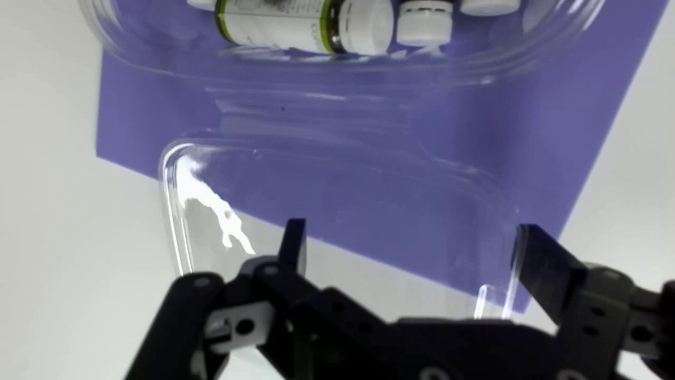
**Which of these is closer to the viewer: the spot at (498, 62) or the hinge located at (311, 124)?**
spot at (498, 62)

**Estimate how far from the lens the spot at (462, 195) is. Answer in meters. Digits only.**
0.185

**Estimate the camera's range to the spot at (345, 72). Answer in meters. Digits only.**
0.190

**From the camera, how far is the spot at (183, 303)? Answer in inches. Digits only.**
3.9

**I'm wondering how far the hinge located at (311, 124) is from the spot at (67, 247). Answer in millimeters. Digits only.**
218

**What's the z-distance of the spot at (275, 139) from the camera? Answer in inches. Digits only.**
8.3

